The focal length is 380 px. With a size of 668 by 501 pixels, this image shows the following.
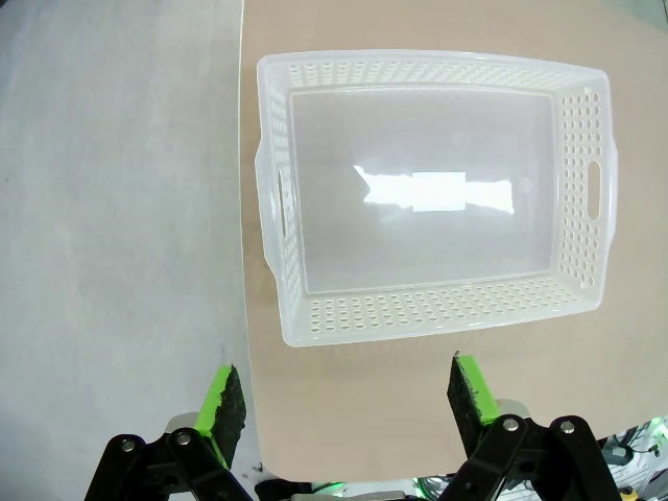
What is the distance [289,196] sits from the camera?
0.324 metres

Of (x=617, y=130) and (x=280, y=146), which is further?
(x=617, y=130)

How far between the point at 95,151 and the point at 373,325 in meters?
1.253

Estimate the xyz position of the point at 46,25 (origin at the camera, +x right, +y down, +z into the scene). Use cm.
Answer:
(-112.4, -90.0, 95.4)

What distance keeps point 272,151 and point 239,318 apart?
43.12 inches

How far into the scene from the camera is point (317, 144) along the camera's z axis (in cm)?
31.8

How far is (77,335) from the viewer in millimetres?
1277

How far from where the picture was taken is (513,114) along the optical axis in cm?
31.4

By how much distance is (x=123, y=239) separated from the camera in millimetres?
1188

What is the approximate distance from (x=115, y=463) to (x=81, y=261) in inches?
56.43

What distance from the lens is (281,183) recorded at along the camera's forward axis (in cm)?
28.2

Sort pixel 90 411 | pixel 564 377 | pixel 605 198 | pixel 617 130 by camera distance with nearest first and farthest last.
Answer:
pixel 605 198 → pixel 617 130 → pixel 564 377 → pixel 90 411

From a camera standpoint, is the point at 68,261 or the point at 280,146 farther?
the point at 68,261

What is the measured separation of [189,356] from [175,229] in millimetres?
480

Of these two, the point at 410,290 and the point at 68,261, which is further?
the point at 68,261

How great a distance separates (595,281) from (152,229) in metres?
1.240

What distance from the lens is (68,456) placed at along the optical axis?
4.777ft

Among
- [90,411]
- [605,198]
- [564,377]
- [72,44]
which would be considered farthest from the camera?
[90,411]

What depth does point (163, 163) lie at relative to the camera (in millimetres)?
1126

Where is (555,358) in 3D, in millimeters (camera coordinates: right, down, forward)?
(265, 122, 386)

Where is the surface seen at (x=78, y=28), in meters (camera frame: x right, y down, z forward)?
(-0.937, -0.835, 0.975)

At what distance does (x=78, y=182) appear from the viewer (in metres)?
1.128

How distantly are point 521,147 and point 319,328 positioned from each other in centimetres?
25.1
